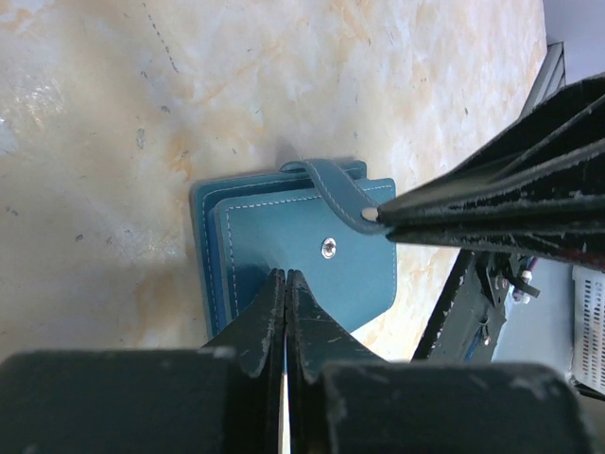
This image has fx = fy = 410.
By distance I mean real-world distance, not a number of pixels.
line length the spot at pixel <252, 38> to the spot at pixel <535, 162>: 10.7 centimeters
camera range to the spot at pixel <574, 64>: 58.9 centimeters
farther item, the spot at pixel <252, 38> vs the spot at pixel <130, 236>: The spot at pixel <252, 38>
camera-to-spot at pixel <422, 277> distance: 28.3 centimeters
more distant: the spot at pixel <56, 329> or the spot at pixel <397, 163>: The spot at pixel <397, 163>
